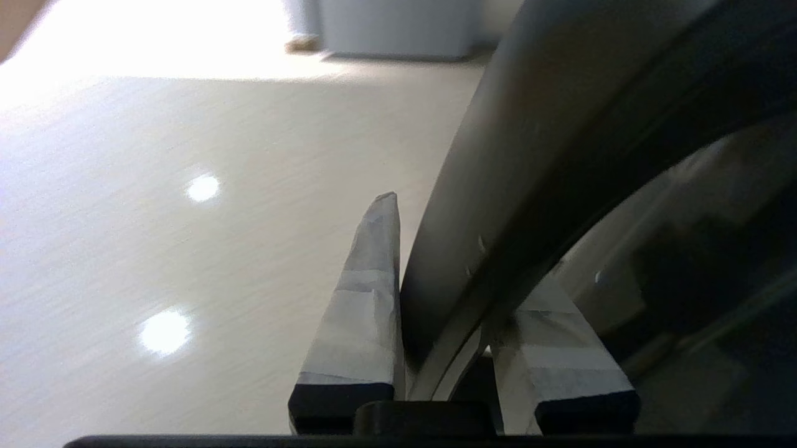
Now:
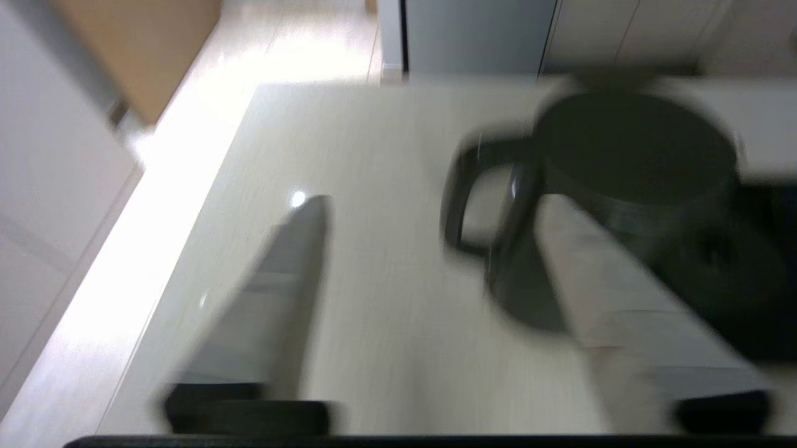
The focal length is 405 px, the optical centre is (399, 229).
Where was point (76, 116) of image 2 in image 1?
out of view
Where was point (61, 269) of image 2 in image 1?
out of view
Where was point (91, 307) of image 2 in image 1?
out of view
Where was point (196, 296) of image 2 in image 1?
out of view
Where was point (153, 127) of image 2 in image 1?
out of view
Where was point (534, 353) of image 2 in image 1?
out of view
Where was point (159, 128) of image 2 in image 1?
out of view
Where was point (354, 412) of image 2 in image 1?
out of view
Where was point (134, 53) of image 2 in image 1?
out of view
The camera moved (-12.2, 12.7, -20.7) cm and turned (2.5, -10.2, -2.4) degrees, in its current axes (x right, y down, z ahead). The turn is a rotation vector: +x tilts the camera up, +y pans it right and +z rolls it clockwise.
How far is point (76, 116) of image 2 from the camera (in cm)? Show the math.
Match in image 1: out of view, so can't triangulate
Depth by eye ~ 152.4 cm
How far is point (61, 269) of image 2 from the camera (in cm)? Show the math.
Match in image 1: out of view, so can't triangulate
Depth by eye ~ 153.8 cm
